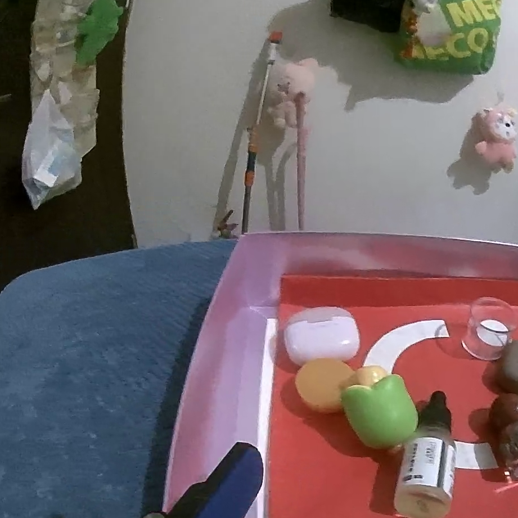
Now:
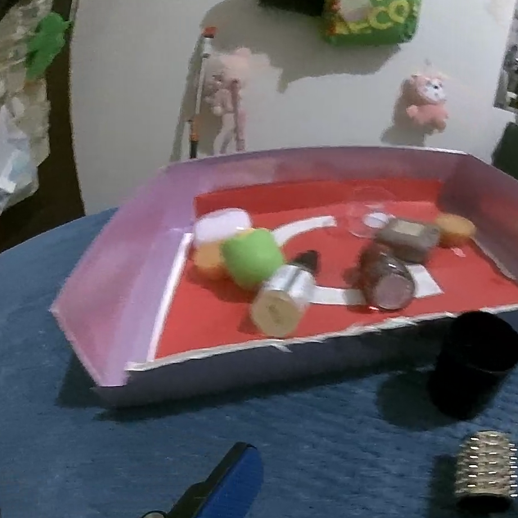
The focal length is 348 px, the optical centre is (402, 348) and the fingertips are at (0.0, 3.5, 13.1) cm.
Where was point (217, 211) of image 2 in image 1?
[316, 309]
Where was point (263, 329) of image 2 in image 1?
[403, 513]
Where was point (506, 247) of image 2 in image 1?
out of view
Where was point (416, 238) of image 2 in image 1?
out of view
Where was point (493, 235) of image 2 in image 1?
out of view
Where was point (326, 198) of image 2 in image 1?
[435, 297]
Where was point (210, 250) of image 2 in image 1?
[318, 376]
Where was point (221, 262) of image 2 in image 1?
[339, 405]
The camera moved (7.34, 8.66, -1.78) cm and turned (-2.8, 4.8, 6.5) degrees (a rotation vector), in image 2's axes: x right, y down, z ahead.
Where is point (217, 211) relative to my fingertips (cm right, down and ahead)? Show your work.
Same point in image 1: (316, 309)
Lens distortion: too large to triangulate
Depth ≈ 25.0 cm
Right of the camera ≈ -15.8 cm
Down from the camera ≈ -11.7 cm
From the fingertips = (right, down, depth) − fingertips = (-15.8, -11.7, 25.0) − (0.0, 3.5, 13.1) = (-15.8, -15.2, 11.9) cm
Between the fingers? no
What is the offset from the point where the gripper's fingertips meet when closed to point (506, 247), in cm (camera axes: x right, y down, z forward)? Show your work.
Same point in image 1: out of view, so can't triangulate
Depth ≈ 30.3 cm
Right of the camera ≈ 9.7 cm
Down from the camera ≈ -9.3 cm
From the fingertips = (right, down, depth) − fingertips = (9.7, -9.3, 30.3) − (0.0, 3.5, 13.1) = (9.7, -12.8, 17.2) cm
Between the fingers? no
